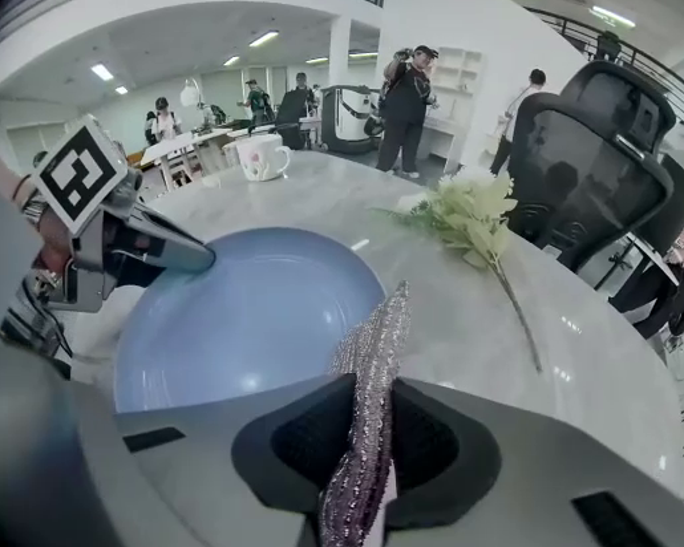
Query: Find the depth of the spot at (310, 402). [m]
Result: I'd estimate 0.069 meters.
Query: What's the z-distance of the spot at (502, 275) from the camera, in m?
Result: Around 0.201 meters.
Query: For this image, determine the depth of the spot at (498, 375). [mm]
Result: Estimated at 140 millimeters.
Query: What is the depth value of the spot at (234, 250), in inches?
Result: About 9.2 inches from the camera.
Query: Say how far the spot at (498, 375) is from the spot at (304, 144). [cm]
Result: My estimate is 255.3 centimeters.
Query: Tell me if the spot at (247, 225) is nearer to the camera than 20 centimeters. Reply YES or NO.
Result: NO
